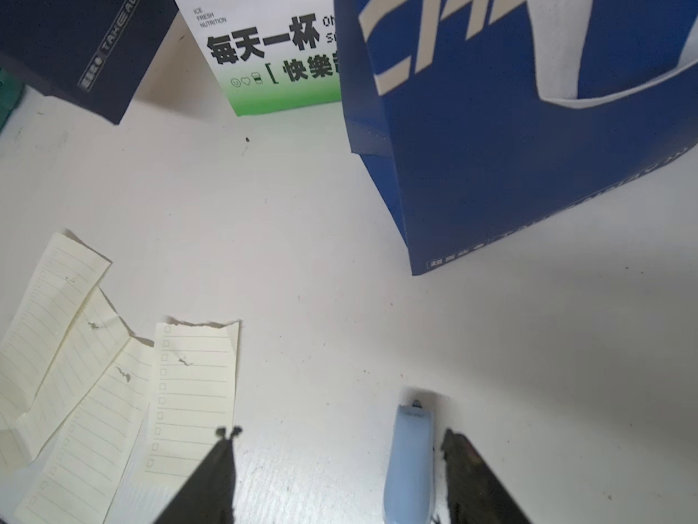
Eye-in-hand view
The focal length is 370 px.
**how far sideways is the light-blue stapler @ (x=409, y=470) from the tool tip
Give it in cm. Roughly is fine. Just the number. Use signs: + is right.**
4

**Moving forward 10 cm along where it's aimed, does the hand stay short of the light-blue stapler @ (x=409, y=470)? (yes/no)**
No.

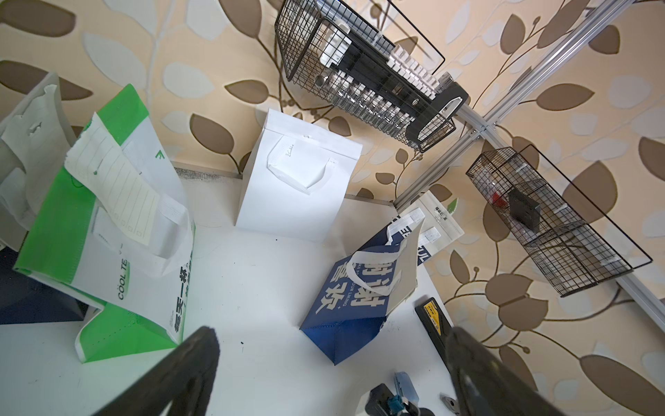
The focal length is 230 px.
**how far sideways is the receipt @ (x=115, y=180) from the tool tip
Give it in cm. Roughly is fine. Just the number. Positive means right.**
-21

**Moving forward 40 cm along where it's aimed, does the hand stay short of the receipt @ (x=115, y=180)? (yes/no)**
No.

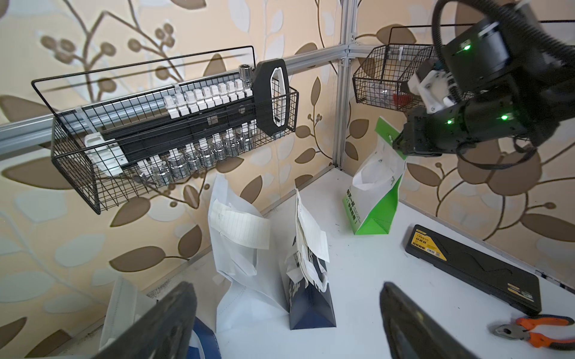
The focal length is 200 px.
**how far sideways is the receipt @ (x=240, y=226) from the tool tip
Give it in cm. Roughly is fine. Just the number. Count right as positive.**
-10

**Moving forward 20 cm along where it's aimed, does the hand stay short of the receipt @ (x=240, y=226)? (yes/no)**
Yes.

